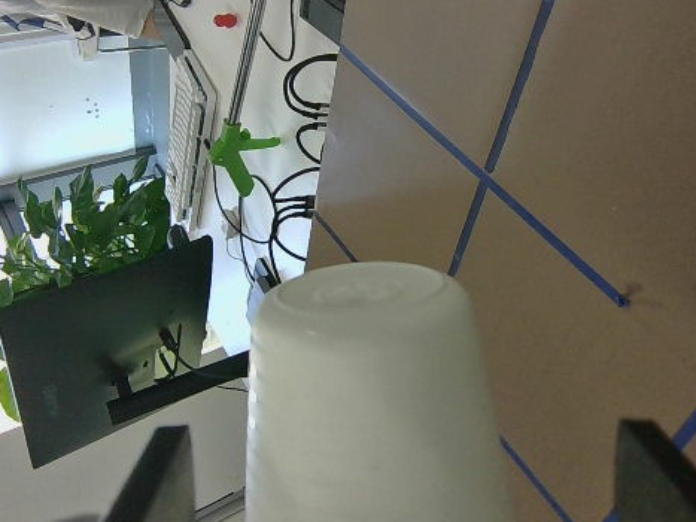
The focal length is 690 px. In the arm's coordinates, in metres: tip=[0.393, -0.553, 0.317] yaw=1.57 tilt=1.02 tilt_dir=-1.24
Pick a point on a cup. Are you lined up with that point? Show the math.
Cup: pixel (368, 413)
Spot straight below the gripper: (399, 437)
Error right in the picture ≈ 0.001 m
Error up in the picture ≈ 0.011 m
Picture right, in the arm's axes = (cos(yaw), sin(yaw)) = (cos(1.57), sin(1.57)) = (0.001, 1.000)
Picture up, in the arm's axes = (-sin(yaw), cos(yaw)) = (-1.000, 0.001)
Move = error right * picture right + error up * picture up = 0.001 * (0.001, 1.000) + 0.011 * (-1.000, 0.001) = (-0.011, 0.001) m
Goal = tip + move = (0.393, -0.553) + (-0.011, 0.001) = (0.382, -0.552) m
Length of the move = sqrt((-0.011)^2 + 0.001^2) = 0.011 m
Lined up (within 0.02 m)? 0.011 < 0.02, so yes
